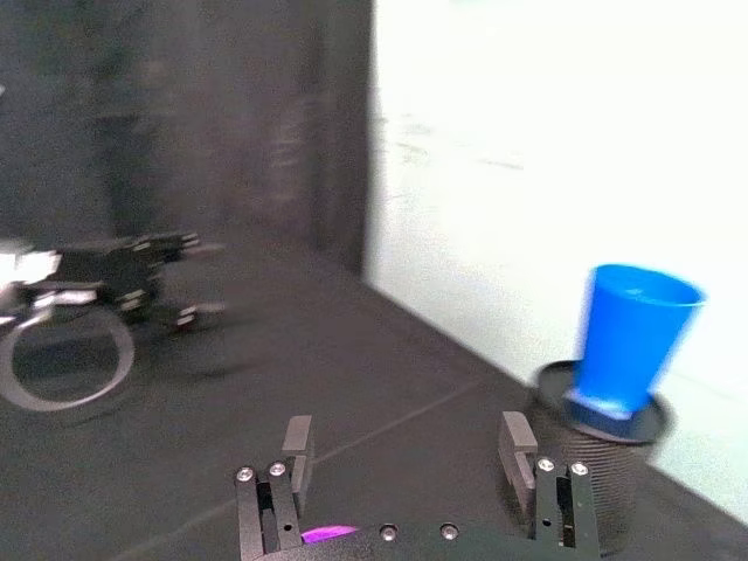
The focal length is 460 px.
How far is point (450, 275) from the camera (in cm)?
92.9
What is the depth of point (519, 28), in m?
0.701
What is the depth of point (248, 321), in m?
0.548
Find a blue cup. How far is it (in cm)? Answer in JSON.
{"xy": [639, 312], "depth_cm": 25.6}
